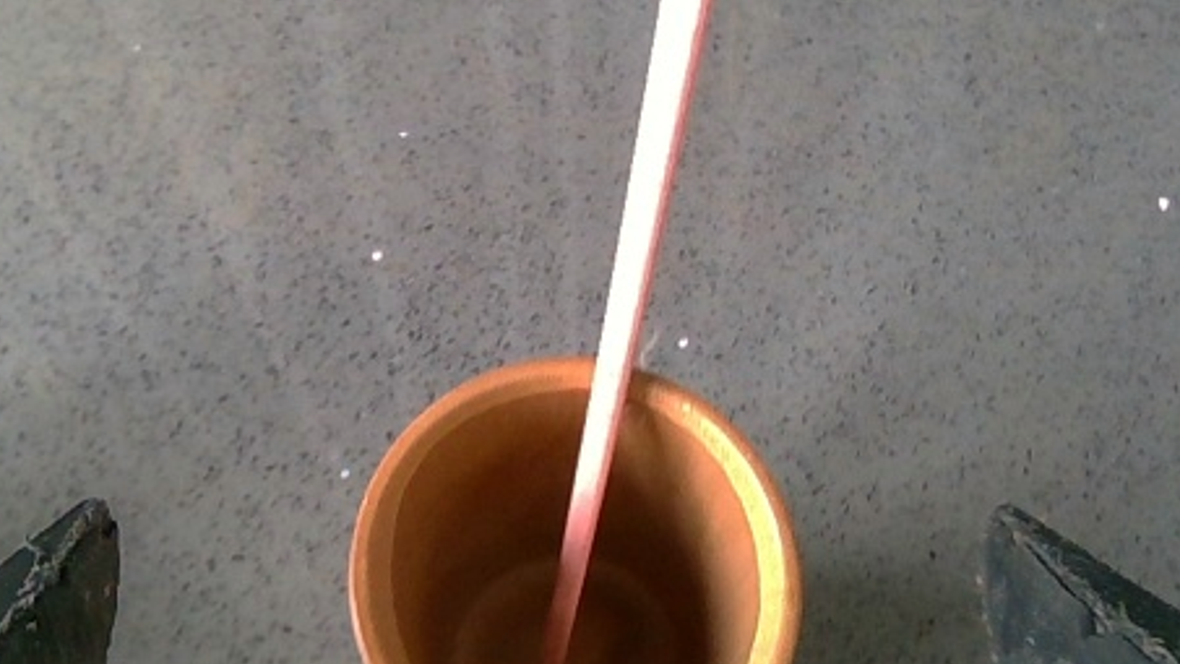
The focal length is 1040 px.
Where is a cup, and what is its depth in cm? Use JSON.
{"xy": [470, 498], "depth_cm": 23.9}
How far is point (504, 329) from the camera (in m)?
0.36
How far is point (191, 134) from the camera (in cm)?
40.9
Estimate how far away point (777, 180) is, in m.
0.38
